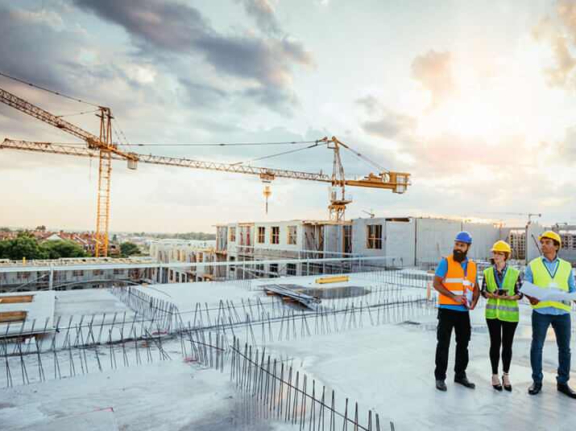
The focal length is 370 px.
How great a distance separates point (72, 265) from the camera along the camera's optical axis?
14.2m

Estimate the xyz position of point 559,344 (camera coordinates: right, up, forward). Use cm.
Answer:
(337, -161, 418)

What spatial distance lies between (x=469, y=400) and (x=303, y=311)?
5.80m

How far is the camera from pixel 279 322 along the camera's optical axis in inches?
342

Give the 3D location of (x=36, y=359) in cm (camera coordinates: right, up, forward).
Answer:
(-396, -231, 641)

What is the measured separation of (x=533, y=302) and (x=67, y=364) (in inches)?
267

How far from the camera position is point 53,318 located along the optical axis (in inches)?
333

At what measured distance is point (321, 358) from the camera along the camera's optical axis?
5951mm

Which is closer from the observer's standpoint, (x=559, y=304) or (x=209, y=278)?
(x=559, y=304)

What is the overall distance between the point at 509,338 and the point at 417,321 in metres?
4.29

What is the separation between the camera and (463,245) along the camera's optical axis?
4384mm

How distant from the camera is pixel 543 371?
16.6 feet

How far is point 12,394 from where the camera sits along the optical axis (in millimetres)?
4962

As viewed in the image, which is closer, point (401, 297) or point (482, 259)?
point (401, 297)

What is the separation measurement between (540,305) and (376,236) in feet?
74.6

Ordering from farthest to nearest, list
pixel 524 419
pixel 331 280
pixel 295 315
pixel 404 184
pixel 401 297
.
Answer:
pixel 404 184 → pixel 331 280 → pixel 401 297 → pixel 295 315 → pixel 524 419

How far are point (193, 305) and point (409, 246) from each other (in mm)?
19382

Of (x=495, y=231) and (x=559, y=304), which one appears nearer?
(x=559, y=304)

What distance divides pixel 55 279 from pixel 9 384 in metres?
28.3

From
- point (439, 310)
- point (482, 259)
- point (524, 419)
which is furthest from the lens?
point (482, 259)

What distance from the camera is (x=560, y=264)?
4176mm

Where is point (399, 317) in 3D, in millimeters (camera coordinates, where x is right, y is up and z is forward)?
(2836, -2582, 8998)

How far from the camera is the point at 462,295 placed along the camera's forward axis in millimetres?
4274
